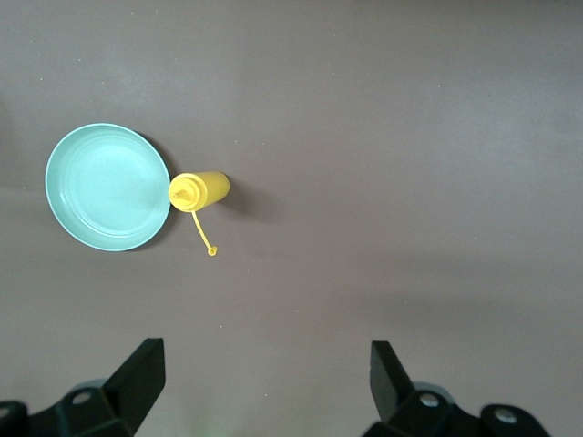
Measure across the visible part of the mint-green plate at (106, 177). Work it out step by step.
Physical size ≈ 19.7 cm
Opposite edges: (107, 124), (107, 249)
Size in pixels = 249 - 124 = 125 px
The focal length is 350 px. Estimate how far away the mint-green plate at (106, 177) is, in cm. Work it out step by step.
Depth = focal length · physical size / size in pixels = 350 · 19.7 / 125 = 55.2 cm
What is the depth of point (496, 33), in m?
0.51
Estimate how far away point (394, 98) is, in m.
0.53
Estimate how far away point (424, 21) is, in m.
0.51
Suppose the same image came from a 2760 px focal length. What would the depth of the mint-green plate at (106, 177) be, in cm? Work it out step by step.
Depth = focal length · physical size / size in pixels = 2760 · 19.7 / 125 = 435.0 cm
